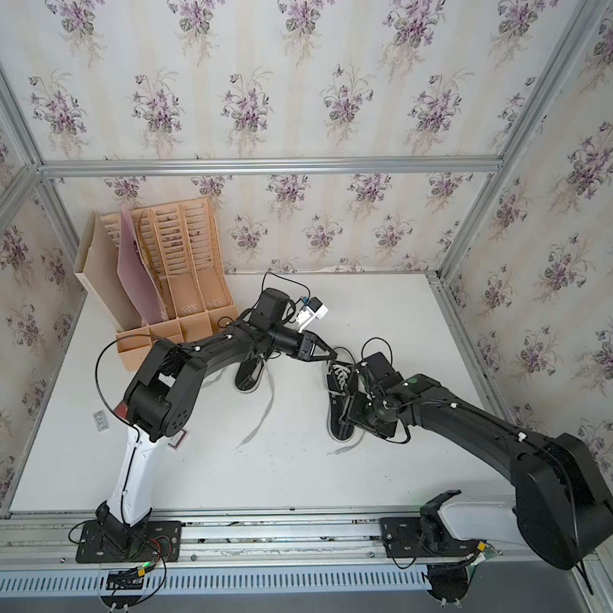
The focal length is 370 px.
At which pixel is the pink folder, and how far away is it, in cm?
(139, 281), 96.2 cm
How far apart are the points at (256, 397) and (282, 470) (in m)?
0.188
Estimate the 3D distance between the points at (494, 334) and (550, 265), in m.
0.257
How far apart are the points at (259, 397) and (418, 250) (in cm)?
72.0
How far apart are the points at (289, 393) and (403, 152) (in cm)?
69.2
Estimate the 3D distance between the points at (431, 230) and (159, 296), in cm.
84.3
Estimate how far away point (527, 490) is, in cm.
43.1
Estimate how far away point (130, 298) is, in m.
0.890
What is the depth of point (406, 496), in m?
0.813
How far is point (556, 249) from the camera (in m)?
0.845
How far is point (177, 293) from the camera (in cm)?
121.3
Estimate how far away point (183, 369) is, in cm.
55.8
